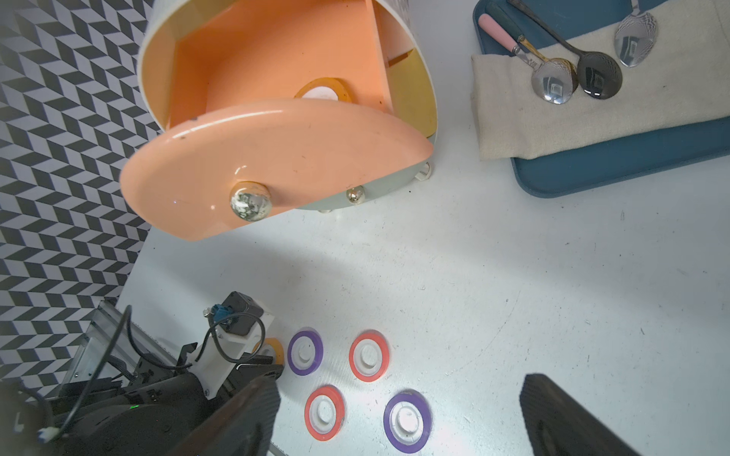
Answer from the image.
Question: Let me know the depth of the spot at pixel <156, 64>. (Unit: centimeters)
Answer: About 17.3 cm.

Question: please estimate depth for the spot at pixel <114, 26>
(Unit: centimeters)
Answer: About 47.1 cm.

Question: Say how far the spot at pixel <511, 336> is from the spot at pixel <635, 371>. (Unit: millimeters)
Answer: About 100 mm.

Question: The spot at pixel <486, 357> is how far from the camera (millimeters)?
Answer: About 269 mm.

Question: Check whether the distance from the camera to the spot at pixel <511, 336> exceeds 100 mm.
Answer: Yes.

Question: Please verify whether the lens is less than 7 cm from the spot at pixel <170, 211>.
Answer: No.

